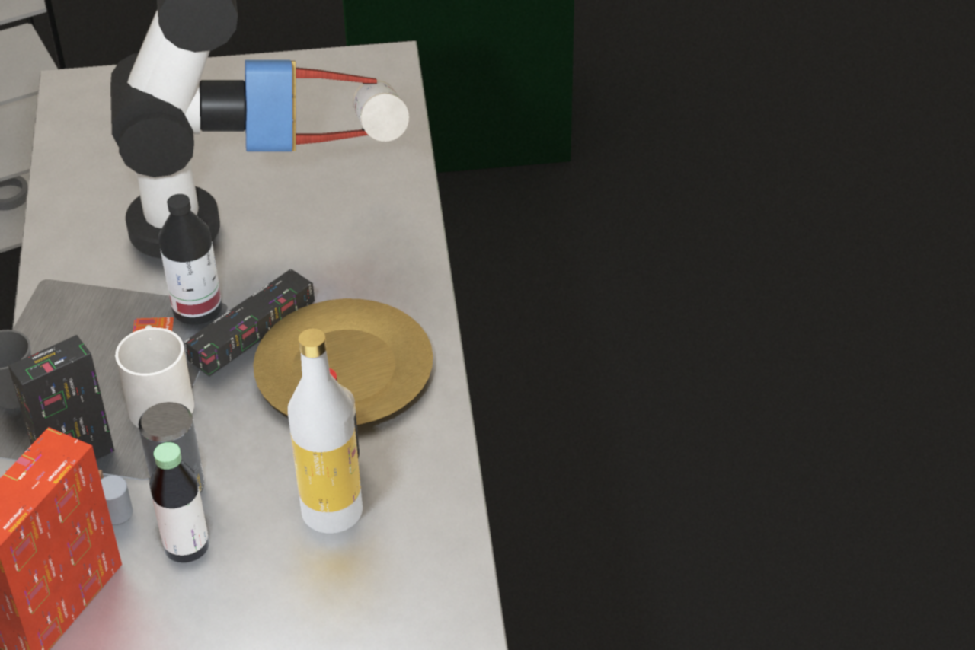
farther of the plate at <356, 351> and the surface at <610, 305>:
surface at <610, 305>
farther of the bottle at <380, 111> and the surface at <183, 638>:
bottle at <380, 111>
range the bottle at <380, 111> to the plate at <356, 351> (feet):
1.1
distance from camera to the surface at <120, 502> (feet):
7.2
the box at <62, 395> distance from viewpoint (feet):
7.2
the box at <62, 395> to the surface at <330, 528> dist (feet):
1.2
distance from the surface at <183, 638> to the surface at <414, 390> (feet):
1.5
true distance the surface at <300, 283> to the surface at <14, 448> (feet):
1.5
